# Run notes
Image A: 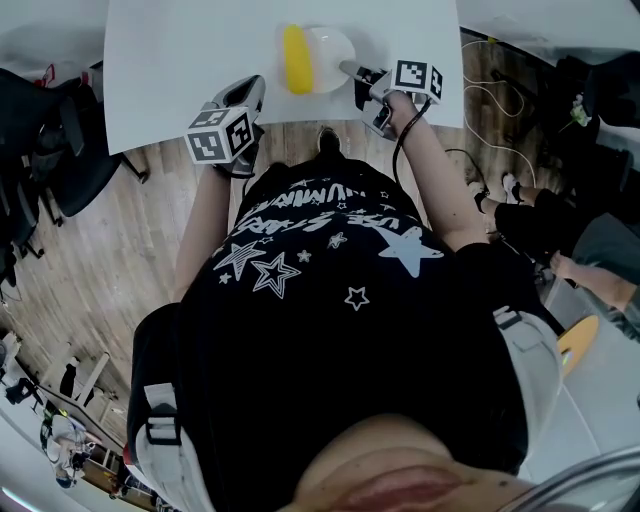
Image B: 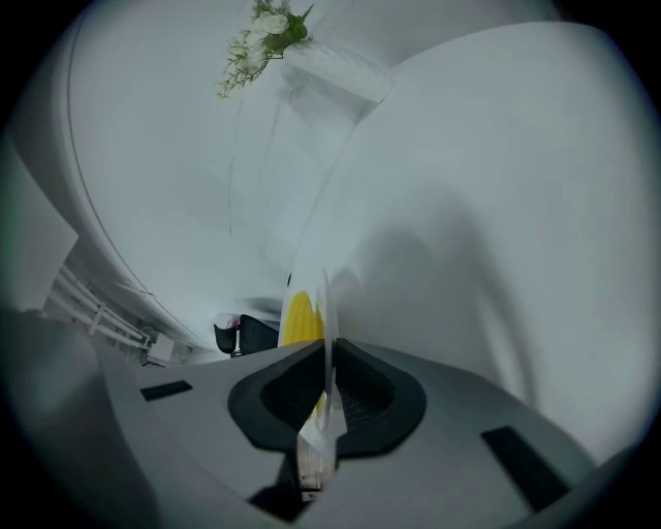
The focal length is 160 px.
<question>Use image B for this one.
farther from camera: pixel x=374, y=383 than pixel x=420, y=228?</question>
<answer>No.</answer>
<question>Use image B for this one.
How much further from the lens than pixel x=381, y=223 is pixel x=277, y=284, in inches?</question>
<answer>30.9 inches.</answer>
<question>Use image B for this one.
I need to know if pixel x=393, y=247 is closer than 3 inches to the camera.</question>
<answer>No.</answer>
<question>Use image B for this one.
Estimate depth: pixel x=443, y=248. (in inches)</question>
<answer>3.5 inches.</answer>
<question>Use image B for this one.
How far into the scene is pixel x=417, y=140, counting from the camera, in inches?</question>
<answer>4.8 inches.</answer>
